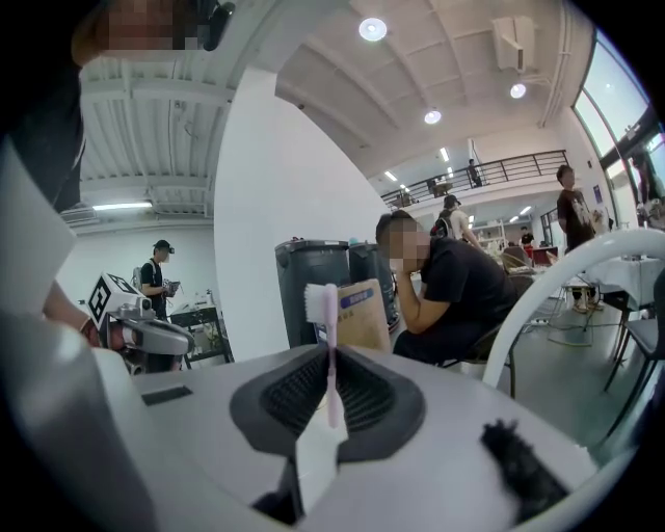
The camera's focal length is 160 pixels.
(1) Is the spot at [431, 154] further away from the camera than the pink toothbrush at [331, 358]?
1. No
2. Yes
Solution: 2
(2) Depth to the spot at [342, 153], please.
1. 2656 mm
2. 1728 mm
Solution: 1
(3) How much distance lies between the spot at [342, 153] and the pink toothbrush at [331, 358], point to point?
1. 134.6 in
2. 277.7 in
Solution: 1
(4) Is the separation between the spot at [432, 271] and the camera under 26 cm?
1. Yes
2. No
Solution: 2
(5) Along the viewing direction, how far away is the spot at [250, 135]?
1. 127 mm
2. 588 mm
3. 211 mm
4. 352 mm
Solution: 2
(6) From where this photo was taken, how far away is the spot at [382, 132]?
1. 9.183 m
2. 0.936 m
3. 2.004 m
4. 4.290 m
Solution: 4
